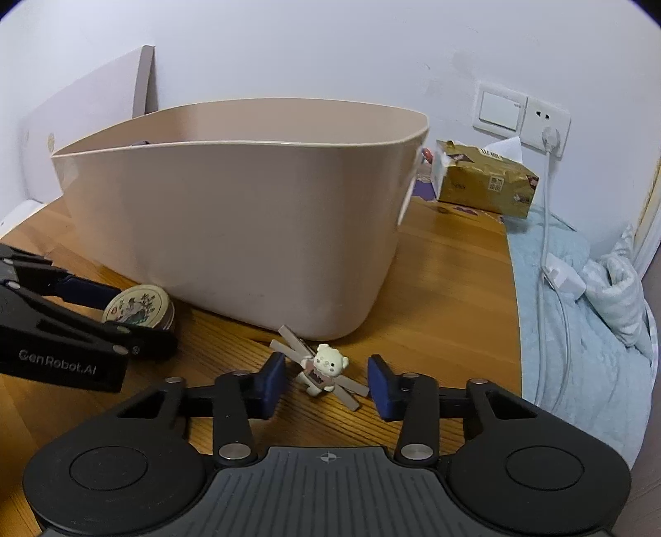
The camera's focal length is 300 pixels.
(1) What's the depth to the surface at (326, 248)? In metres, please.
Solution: 0.129 metres
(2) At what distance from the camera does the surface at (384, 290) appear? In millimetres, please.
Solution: 228 millimetres
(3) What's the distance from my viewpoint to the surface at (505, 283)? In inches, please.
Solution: 9.5 inches
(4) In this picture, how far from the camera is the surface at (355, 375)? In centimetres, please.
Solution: 16.9 centimetres
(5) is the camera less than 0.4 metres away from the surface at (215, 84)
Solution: no
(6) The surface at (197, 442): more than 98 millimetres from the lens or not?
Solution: yes
